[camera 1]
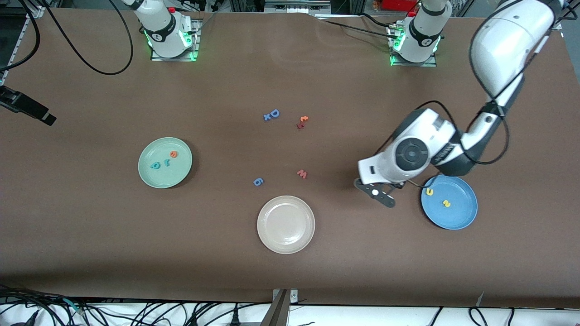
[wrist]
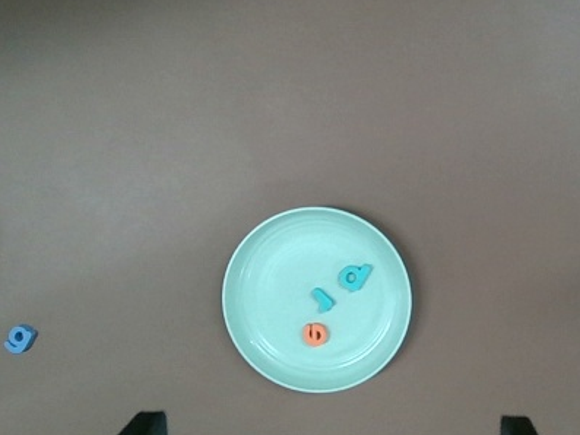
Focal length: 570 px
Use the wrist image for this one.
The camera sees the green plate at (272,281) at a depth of 61 cm.
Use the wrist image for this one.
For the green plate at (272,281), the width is 20 cm.
